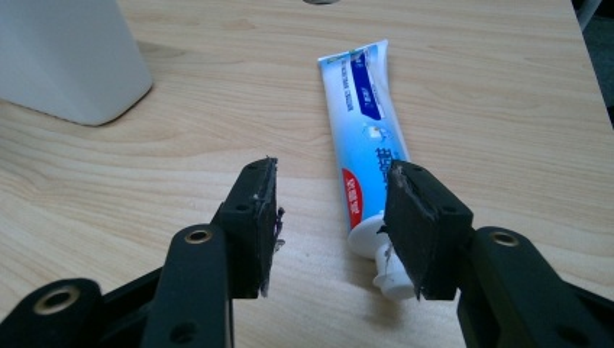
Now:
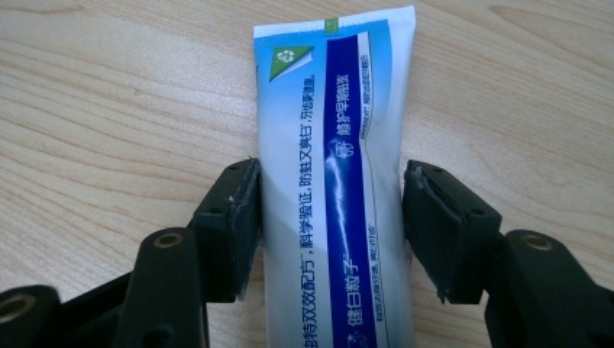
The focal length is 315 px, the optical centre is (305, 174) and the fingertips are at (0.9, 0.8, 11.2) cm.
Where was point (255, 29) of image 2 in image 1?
[319, 57]
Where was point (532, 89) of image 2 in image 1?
[453, 69]
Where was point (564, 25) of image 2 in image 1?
[467, 49]
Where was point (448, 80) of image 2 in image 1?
[410, 69]
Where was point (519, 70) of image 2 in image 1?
[445, 63]
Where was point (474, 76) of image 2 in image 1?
[423, 67]
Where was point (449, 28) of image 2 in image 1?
[409, 54]
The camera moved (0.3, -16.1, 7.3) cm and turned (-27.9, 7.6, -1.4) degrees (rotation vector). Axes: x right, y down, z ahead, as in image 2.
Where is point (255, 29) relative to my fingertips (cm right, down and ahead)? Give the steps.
In image 1: (319, 57)
Lens distortion: small
With the camera's turn undone = (319, 57) rotated by (27.9, -7.6, 1.4) degrees = (280, -180)
Shift in y = -180 - 29 = -209 px
Pixels from centre = -180 - 174 = -354 px
Depth = (focal length × move down - pixels from centre × move ahead) / shift = (315 × (-16.1) - (-354) × 7.3) / (-209) = (-5071.5 - (-2584.2)) / (-209) = -2487.3 / (-209) = 11.9 cm
Right of the camera = (x - centre x) × depth / focal length = (255 - 305) × 11.9 / 315 = -1.9 cm
Down from the camera = (y - centre y) × depth / focal length = (29 - 174) × 11.9 / 315 = -5.5 cm
Offset = (right, down, depth) - fingertips = (-1.9, -5.5, 11.9) - (0.9, 0.8, 11.2) = (-2.8, -6.3, 0.7) cm
Is that point where the fingertips would close? no
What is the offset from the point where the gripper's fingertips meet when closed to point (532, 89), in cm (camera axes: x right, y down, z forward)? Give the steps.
In image 1: (453, 69)
Lens distortion: small
With the camera's turn undone = (453, 69) rotated by (27.9, -7.6, 1.4) degrees = (451, -134)
Shift in y = -134 - 89 = -223 px
Pixels from centre = -134 - 174 = -308 px
Depth = (focal length × move down - pixels from centre × move ahead) / shift = (315 × (-16.1) - (-308) × 7.3) / (-223) = (-5071.5 - (-2248.4)) / (-223) = -2823.1 / (-223) = 12.7 cm
Right of the camera ≈ 9.3 cm
Down from the camera ≈ -3.5 cm
Offset = (right, down, depth) - fingertips = (9.3, -3.5, 12.7) - (0.9, 0.8, 11.2) = (8.4, -4.3, 1.5) cm
Is that point where the fingertips would close? no
